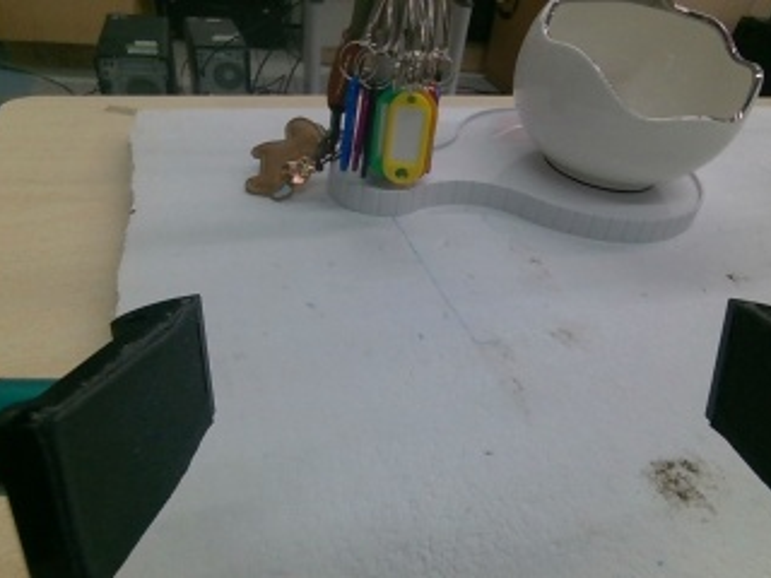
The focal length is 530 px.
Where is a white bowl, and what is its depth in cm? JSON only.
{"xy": [634, 80], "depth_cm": 36.2}
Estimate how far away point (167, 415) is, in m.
0.072
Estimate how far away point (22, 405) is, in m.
0.053
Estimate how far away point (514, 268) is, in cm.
26.9
